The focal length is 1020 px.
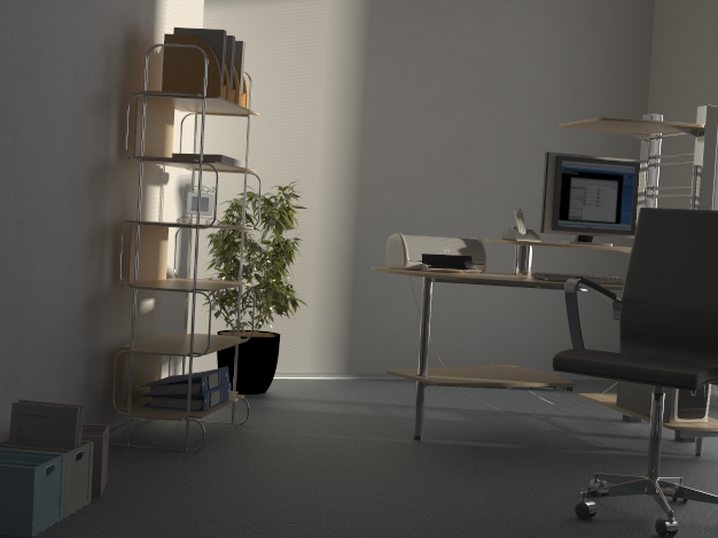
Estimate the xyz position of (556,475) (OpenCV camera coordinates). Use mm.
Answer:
(762, 796, 3873)

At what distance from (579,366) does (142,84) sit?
2.22 metres

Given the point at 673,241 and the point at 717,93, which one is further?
the point at 717,93

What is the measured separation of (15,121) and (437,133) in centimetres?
327

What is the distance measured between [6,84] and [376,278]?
124 inches

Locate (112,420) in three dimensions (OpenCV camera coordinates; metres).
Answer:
(-1.00, 0.62, 4.24)

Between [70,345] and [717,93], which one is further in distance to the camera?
[717,93]

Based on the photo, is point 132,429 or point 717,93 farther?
point 717,93

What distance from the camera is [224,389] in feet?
14.3

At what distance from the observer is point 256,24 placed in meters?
5.84

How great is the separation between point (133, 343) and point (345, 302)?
7.13 ft

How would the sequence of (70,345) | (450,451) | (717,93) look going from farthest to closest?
1. (717,93)
2. (450,451)
3. (70,345)

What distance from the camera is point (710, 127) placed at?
15.0 ft

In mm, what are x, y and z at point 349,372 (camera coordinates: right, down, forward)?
(-56, 618, 6114)

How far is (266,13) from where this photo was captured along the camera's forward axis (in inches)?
230

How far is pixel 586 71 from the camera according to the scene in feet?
21.1

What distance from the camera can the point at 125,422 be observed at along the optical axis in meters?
4.36

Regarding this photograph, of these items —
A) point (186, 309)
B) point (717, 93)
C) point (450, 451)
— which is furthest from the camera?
point (717, 93)

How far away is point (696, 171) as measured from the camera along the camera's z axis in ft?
15.1

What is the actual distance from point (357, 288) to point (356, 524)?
9.99ft

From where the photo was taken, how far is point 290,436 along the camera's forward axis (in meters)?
4.37

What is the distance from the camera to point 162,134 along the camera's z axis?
4.37 m

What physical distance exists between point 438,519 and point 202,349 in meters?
1.35
